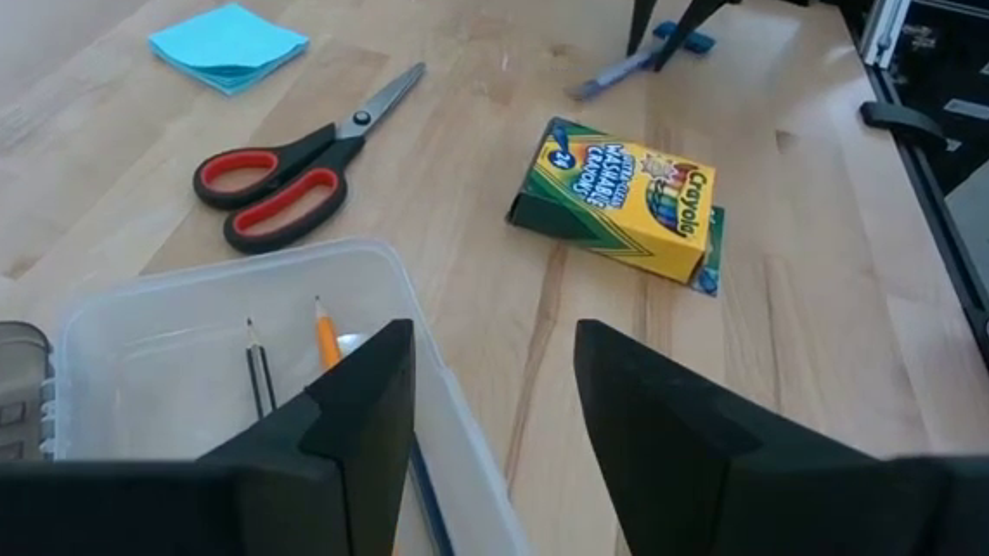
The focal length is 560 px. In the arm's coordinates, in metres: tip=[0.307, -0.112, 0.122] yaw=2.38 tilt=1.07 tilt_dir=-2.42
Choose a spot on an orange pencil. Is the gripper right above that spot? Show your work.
Orange pencil: at (328, 336)
Where the gripper would land: (422, 525)
Gap right in the picture: about -0.044 m
Gap up in the picture: about 0.072 m
Picture right, in the arm's axes = (cos(yaw), sin(yaw)) = (cos(2.38), sin(2.38)) = (-0.724, 0.690)
Picture up, in the arm's axes = (-sin(yaw), cos(yaw)) = (-0.690, -0.724)
Move = gap right * picture right + gap up * picture up = -0.044 * (-0.724, 0.690) + 0.072 * (-0.690, -0.724) = (-0.018, -0.082) m
Target = tip + move = (0.307, -0.112) + (-0.018, -0.082) = (0.289, -0.194) m
Length of the move = sqrt((-0.018)^2 + (-0.082)^2) = 0.084 m
Lined up (within 0.02 m)? 0.084 >= 0.02, so no
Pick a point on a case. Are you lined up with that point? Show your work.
Case: at (201, 349)
Where the gripper would land: (422, 525)
Gap right in the picture: about -0.097 m
Gap up in the picture: about 0.069 m
Picture right, in the arm's axes = (cos(yaw), sin(yaw)) = (cos(2.38), sin(2.38)) = (-0.724, 0.690)
Picture up, in the arm's axes = (-sin(yaw), cos(yaw)) = (-0.690, -0.724)
Move = gap right * picture right + gap up * picture up = -0.097 * (-0.724, 0.690) + 0.069 * (-0.690, -0.724) = (0.023, -0.117) m
Target = tip + move = (0.307, -0.112) + (0.023, -0.117) = (0.330, -0.229) m
Length of the move = sqrt(0.023^2 + (-0.117)^2) = 0.119 m
Lined up (within 0.02 m)? 0.119 >= 0.02, so no
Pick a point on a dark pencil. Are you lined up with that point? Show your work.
Dark pencil: at (258, 371)
Where the gripper would land: (422, 525)
Gap right in the picture: about -0.071 m
Gap up in the picture: about 0.058 m
Picture right, in the arm's axes = (cos(yaw), sin(yaw)) = (cos(2.38), sin(2.38)) = (-0.724, 0.690)
Picture up, in the arm's axes = (-sin(yaw), cos(yaw)) = (-0.690, -0.724)
Move = gap right * picture right + gap up * picture up = -0.071 * (-0.724, 0.690) + 0.058 * (-0.690, -0.724) = (0.011, -0.091) m
Target = tip + move = (0.307, -0.112) + (0.011, -0.091) = (0.318, -0.203) m
Length of the move = sqrt(0.011^2 + (-0.091)^2) = 0.092 m
Lined up (within 0.02 m)? 0.092 >= 0.02, so no
